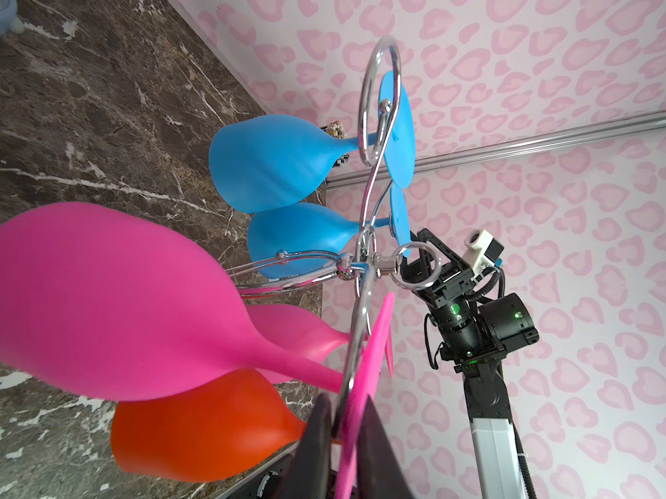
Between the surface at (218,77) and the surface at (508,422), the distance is 71.4 centimeters.
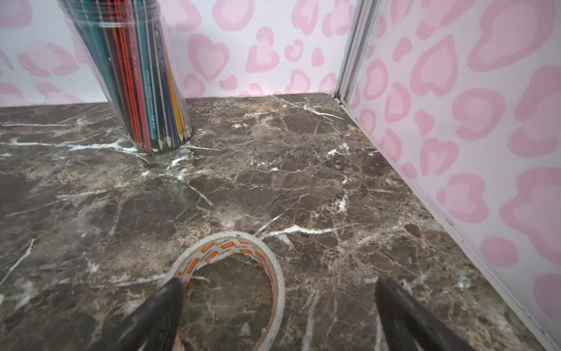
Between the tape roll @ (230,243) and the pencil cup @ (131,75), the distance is 19.3 centimeters.
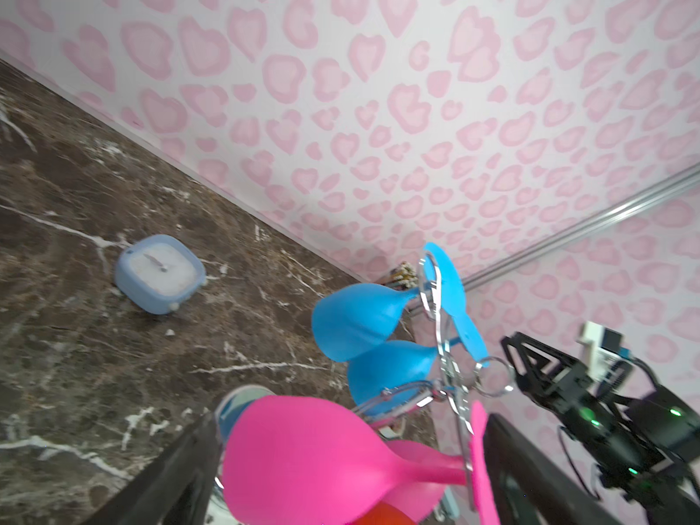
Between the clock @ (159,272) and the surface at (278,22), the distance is 37.6 centimeters.
